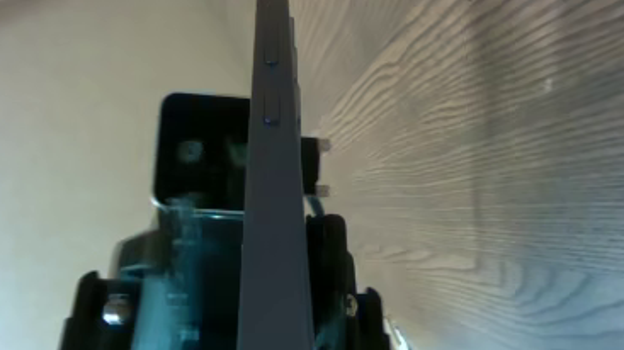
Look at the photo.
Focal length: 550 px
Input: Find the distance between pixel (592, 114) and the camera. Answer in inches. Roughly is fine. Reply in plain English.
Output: 9 inches or so.
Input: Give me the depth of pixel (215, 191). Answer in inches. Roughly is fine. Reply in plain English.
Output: I'd estimate 7 inches.
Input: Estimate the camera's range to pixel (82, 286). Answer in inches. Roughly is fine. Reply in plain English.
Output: Its depth is about 7 inches.
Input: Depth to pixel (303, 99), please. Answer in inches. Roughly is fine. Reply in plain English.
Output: It's about 25 inches away.
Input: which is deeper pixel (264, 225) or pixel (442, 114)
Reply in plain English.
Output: Pixel (442, 114) is further away.
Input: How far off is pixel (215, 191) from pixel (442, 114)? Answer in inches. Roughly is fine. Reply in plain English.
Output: Just about 7 inches.
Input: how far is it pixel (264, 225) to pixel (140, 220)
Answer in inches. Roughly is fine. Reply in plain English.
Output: Just about 32 inches.
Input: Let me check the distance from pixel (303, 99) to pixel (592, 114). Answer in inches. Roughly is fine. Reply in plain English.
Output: Looks like 17 inches.
